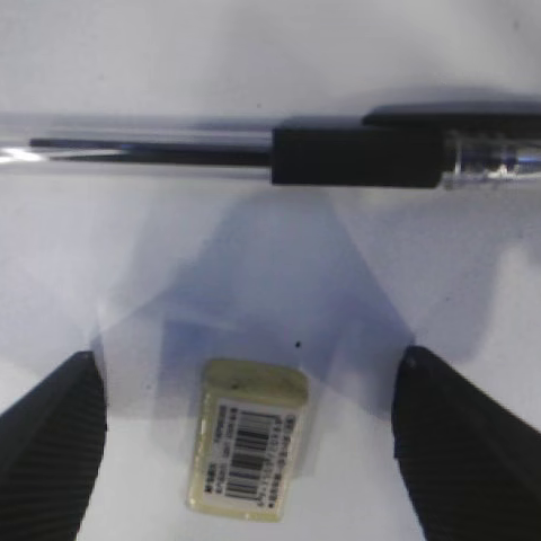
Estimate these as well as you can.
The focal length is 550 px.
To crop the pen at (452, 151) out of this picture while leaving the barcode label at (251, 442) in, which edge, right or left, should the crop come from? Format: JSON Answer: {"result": "right"}
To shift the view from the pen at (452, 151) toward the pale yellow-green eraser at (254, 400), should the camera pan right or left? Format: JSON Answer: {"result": "left"}
